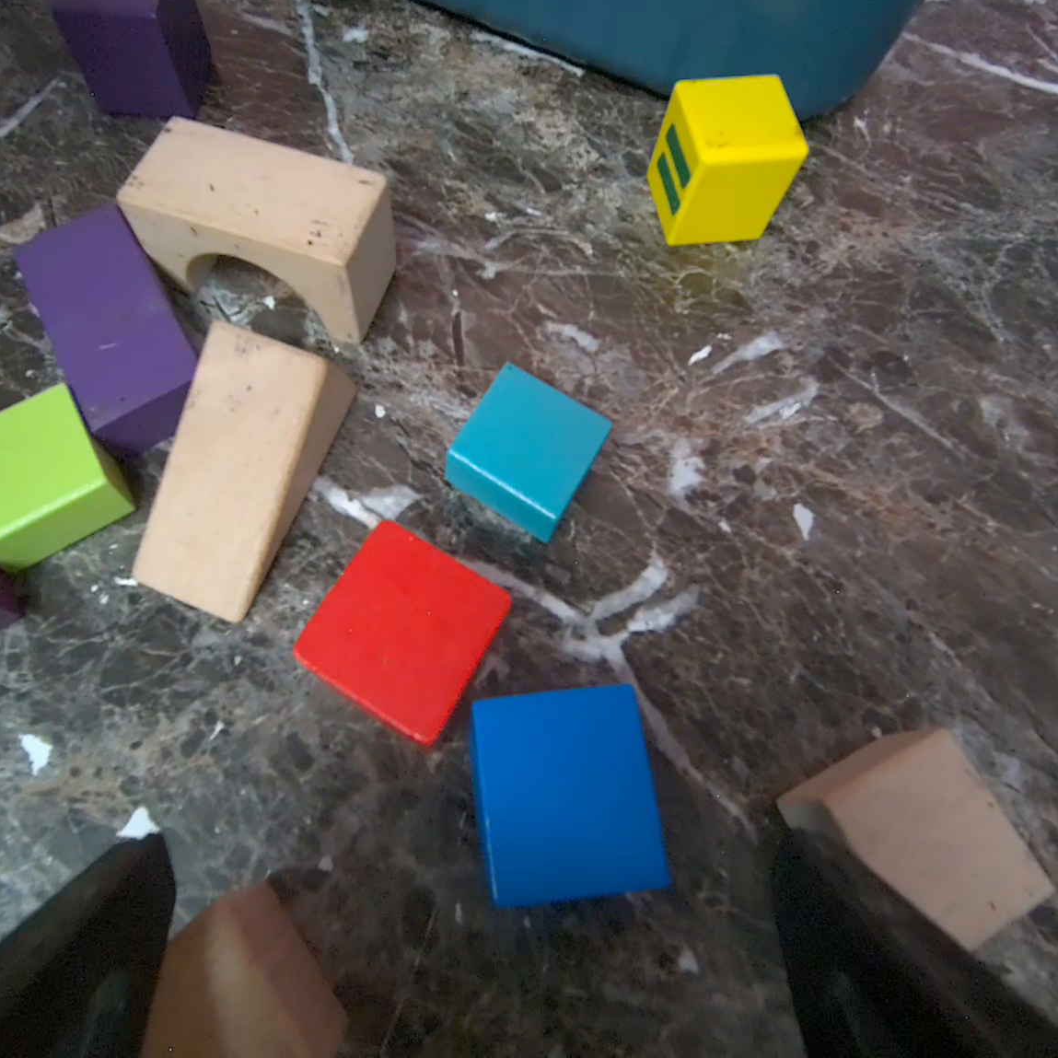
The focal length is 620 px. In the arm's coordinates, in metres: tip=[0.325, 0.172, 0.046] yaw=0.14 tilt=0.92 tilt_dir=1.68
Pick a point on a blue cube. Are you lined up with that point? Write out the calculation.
Blue cube: at (567, 796)
Where the gripper would land if lowered straight down: (458, 867)
Offset right in the image ≈ 0.017 m
Offset up in the image ≈ 0.011 m
Image right, in the arm's axes = (cos(yaw), sin(yaw)) = (cos(0.14), sin(0.14)) = (0.990, 0.140)
Image up, in the arm's axes = (-sin(yaw), cos(yaw)) = (-0.140, 0.990)
Move = offset right × image right + offset up × image up = 0.017 × (0.990, 0.140) + 0.011 × (-0.140, 0.990) = (0.015, 0.013) m
New position = tip + move = (0.325, 0.172) + (0.015, 0.013) = (0.340, 0.185) m
Distance to move = √(0.015² + 0.013²) = 0.01985 m
Lined up (within 0.02 m)? 0.01985 < 0.02, so yes
